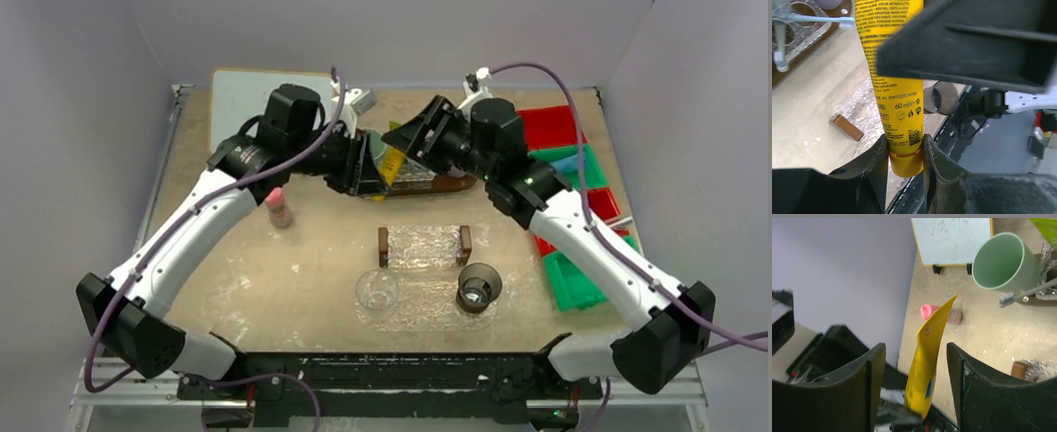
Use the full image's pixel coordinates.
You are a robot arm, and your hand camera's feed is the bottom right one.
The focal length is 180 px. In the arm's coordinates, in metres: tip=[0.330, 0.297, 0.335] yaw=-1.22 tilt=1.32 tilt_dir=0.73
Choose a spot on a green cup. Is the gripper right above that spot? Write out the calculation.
Green cup: pixel (1001, 260)
Spot straight below the gripper: (1055, 357)
Gap right in the picture ≈ -0.022 m
Gap up in the picture ≈ 0.174 m
Picture right, in the arm's axes = (cos(yaw), sin(yaw)) = (cos(-1.22), sin(-1.22)) = (0.344, -0.939)
Picture up, in the arm's axes = (-sin(yaw), cos(yaw)) = (0.939, 0.344)
Move = gap right × picture right + gap up × picture up = -0.022 × (0.344, -0.939) + 0.174 × (0.939, 0.344) = (0.156, 0.081) m
Target = tip + move = (0.330, 0.297) + (0.156, 0.081) = (0.486, 0.378) m
Distance to move = √(0.156² + 0.081²) = 0.176 m
Lined up (within 0.02 m)? 0.176 ≥ 0.02, so no
